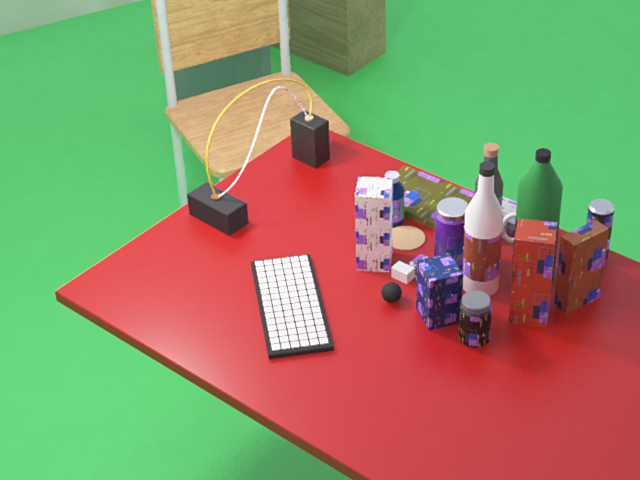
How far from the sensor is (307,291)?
2657 mm

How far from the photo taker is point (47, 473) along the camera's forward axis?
3335mm

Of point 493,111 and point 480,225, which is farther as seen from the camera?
point 493,111

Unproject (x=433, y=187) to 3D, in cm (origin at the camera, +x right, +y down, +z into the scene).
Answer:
(25.8, -11.9, 292.7)

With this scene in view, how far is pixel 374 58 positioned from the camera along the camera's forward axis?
4963 millimetres

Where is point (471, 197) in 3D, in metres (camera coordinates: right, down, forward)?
(0.341, -0.096, 2.892)

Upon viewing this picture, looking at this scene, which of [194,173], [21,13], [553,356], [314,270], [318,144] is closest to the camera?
[553,356]

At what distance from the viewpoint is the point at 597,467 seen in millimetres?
2271

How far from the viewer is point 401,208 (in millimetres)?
2820

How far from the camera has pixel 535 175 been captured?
2516 mm

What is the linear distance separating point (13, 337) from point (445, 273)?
1707 mm

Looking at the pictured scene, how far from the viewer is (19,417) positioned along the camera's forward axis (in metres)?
3.499

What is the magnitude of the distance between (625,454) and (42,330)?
201.8cm

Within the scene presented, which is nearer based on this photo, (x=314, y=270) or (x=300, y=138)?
(x=314, y=270)

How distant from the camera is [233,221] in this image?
2824 mm

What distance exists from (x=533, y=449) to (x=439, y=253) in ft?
1.748

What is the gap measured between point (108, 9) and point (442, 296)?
324.7cm
